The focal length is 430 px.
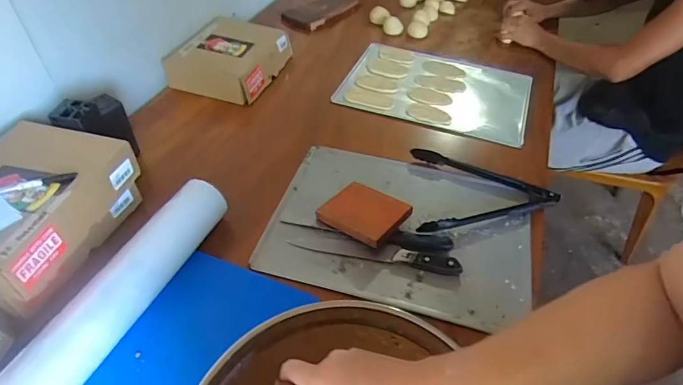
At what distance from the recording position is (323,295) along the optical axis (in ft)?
2.228

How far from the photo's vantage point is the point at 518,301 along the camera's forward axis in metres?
0.678

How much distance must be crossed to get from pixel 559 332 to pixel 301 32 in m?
1.215

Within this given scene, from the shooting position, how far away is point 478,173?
883 mm

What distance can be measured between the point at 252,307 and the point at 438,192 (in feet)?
1.368

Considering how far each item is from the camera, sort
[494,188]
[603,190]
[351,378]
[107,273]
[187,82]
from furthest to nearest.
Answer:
[603,190], [187,82], [494,188], [107,273], [351,378]

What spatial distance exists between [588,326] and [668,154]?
1277 millimetres

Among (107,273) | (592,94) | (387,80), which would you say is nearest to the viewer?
(107,273)

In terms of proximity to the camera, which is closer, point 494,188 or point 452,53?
point 494,188

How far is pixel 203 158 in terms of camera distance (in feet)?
3.042

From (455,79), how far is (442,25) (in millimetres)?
289

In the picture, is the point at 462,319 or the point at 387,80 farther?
the point at 387,80

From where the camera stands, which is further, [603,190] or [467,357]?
[603,190]

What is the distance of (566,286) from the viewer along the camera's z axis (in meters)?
1.482

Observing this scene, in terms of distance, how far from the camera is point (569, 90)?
1.544 m

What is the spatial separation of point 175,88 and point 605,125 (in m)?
1.301

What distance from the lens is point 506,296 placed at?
2.237 ft

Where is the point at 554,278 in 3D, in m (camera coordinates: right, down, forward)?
(0.747, 0.302, 1.509)

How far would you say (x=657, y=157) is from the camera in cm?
132.6

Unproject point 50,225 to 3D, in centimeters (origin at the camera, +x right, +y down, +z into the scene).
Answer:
(-39.6, 4.6, 58.7)

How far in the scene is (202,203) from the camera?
717mm

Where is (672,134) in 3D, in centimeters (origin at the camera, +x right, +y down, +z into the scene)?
(96.2, -16.9, 125.1)

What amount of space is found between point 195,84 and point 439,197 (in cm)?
65.3
